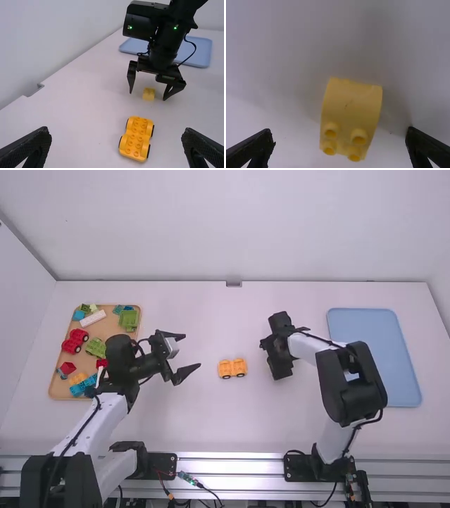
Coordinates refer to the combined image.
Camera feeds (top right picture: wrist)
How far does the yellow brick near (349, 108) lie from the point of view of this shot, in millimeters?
75
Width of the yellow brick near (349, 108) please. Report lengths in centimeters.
3.2
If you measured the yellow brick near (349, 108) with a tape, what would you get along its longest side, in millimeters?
49
